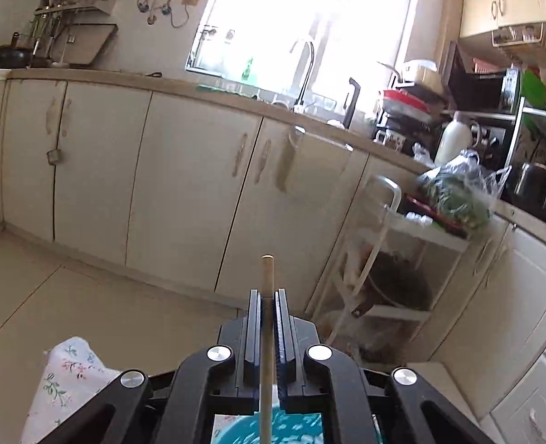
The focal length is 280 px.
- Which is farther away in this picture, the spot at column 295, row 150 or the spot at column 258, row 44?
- the spot at column 258, row 44
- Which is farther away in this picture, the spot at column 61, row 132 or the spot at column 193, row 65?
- the spot at column 193, row 65
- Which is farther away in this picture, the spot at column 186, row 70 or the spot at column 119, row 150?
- the spot at column 186, row 70
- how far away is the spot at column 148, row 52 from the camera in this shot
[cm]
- 114.5 cm
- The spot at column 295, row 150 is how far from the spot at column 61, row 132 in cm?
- 84.4 cm
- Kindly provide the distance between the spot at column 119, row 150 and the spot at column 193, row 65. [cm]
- 71.6 cm
